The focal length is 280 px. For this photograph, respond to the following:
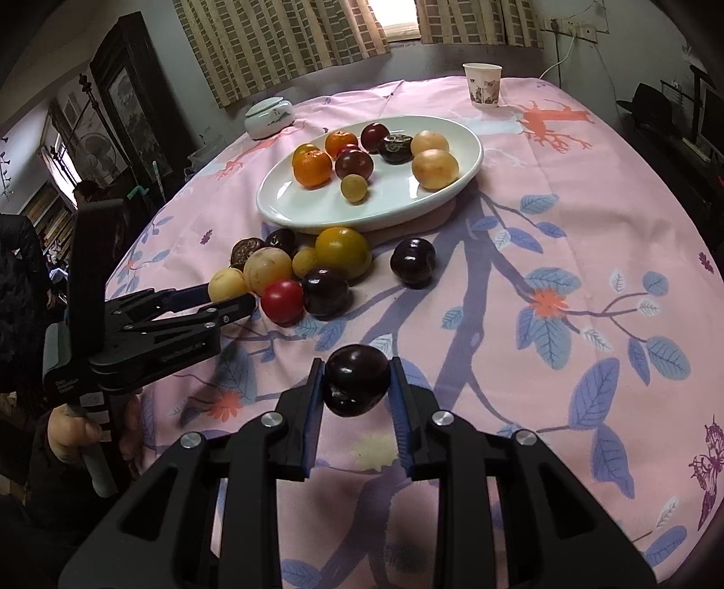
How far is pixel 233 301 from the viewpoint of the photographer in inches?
7.84

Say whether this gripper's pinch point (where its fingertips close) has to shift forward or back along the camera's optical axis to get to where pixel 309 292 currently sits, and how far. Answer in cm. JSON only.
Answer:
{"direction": "forward", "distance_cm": 5.1}

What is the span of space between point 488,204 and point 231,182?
42.8 centimetres

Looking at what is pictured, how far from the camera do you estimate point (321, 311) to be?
0.615ft

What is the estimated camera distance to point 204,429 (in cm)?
14.9

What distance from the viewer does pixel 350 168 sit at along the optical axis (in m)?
0.262

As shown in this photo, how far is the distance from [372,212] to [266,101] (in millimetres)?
590

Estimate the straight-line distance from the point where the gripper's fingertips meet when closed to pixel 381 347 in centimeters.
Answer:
4.5

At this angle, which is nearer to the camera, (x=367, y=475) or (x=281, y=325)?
(x=367, y=475)

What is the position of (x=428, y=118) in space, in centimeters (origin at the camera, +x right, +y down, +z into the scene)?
(9.3, -23.7, 31.0)

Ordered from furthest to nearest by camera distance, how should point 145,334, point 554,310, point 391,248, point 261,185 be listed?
point 261,185 → point 391,248 → point 554,310 → point 145,334

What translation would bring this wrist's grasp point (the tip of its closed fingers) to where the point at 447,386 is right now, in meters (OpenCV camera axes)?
(0.048, 0.013, 0.014)

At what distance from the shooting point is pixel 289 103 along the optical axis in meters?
0.579

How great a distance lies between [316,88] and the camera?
103.4cm

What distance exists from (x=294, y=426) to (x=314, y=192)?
0.279 m

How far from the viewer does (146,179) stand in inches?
54.25

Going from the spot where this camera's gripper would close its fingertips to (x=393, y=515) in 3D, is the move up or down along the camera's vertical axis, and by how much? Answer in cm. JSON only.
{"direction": "down", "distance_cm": 5.6}

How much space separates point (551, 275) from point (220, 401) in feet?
0.819

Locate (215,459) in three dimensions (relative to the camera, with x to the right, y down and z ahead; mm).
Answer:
(-40, 46, 61)

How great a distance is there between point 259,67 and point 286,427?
4.871 ft

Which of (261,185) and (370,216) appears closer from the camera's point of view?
(370,216)

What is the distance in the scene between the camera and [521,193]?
213 millimetres

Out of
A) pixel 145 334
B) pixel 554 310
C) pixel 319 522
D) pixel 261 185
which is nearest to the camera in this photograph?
pixel 319 522

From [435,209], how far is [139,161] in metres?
2.086

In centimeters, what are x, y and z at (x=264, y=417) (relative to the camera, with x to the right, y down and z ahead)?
(-2.9, 3.8, 7.7)

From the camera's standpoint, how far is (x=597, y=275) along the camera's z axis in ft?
0.475

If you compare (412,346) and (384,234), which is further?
(384,234)
